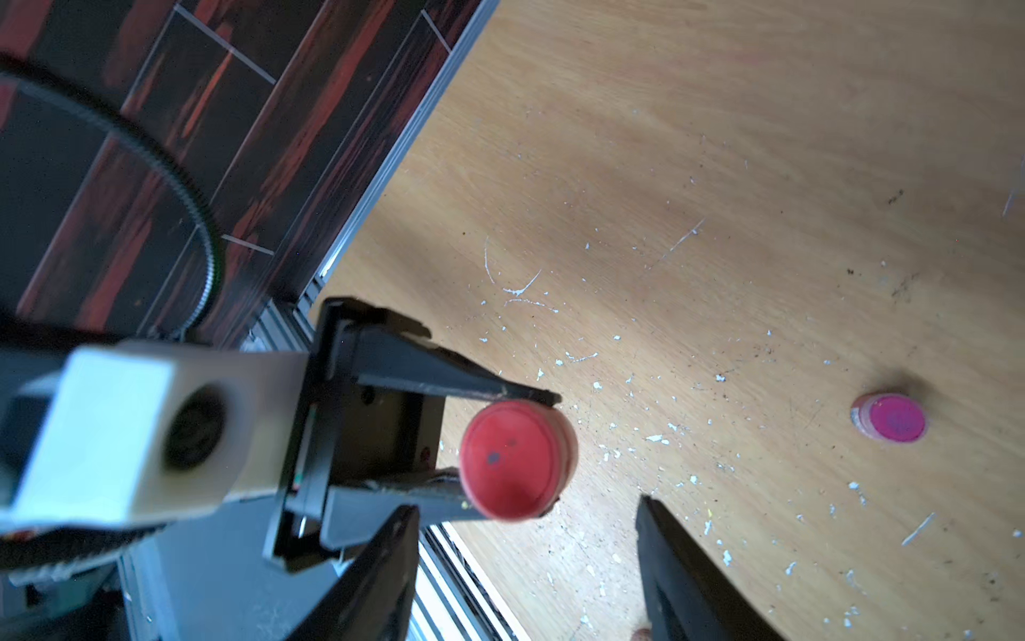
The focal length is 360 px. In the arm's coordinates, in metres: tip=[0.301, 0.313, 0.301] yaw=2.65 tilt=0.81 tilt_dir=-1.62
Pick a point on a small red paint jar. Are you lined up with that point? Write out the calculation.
Small red paint jar: at (888, 417)
Spot straight below the gripper: (644, 447)
Gap right in the picture ≈ 0.172 m
Gap up in the picture ≈ 0.026 m
Picture right, in the arm's axes = (cos(yaw), sin(yaw)) = (cos(2.65), sin(2.65)) = (-0.882, 0.472)
Picture up, in the arm's axes = (-sin(yaw), cos(yaw)) = (-0.472, -0.882)
Move = gap right × picture right + gap up × picture up = 0.172 × (-0.882, 0.472) + 0.026 × (-0.472, -0.882) = (-0.164, 0.058) m
New position = tip + move = (0.301, 0.313) + (-0.164, 0.058) = (0.137, 0.371) m
Length of the move = √((-0.164)² + 0.058²) = 0.174 m
Lined up (within 0.02 m)? 0.174 ≥ 0.02, so no
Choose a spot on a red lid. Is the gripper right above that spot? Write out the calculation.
Red lid: at (510, 455)
Spot straight below the gripper: (644, 447)
Gap right in the picture ≈ -0.006 m
Gap up in the picture ≈ 0.015 m (measured in the arm's xy plane; from this camera angle, the point appears below the landing spot)
Picture right, in the arm's axes = (cos(yaw), sin(yaw)) = (cos(2.65), sin(2.65)) = (-0.882, 0.472)
Picture up, in the arm's axes = (-sin(yaw), cos(yaw)) = (-0.472, -0.882)
Move = gap right × picture right + gap up × picture up = -0.006 × (-0.882, 0.472) + 0.015 × (-0.472, -0.882) = (-0.002, -0.016) m
New position = tip + move = (0.301, 0.313) + (-0.002, -0.016) = (0.299, 0.297) m
Length of the move = √((-0.002)² + (-0.016)²) = 0.016 m
Lined up (within 0.02 m)? 0.016 < 0.02, so yes
